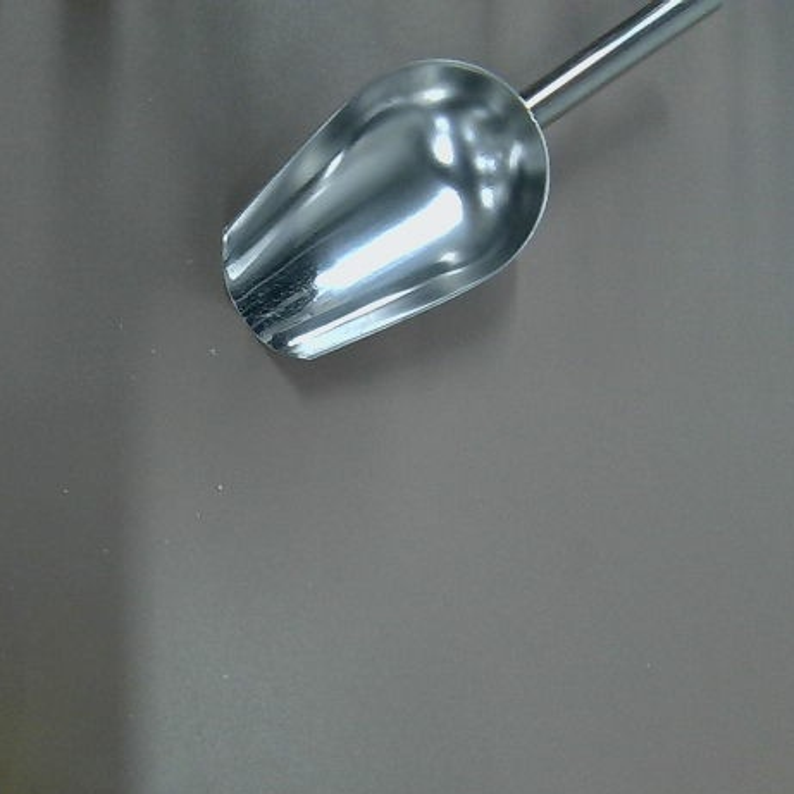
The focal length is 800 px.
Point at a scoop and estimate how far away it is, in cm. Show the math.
Pixel: (393, 207)
Opposite edges: (403, 69), (536, 226)
Span in the image = √((536 − 403)² + (226 − 69)²) = 206 px
Physical span ≈ 8.8 cm
Depth = focal length × physical span / span in the image = 800 × 8.8 / 206 = 34.2 cm
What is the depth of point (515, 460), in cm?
37.5
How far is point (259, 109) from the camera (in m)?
0.370
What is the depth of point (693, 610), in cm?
37.9
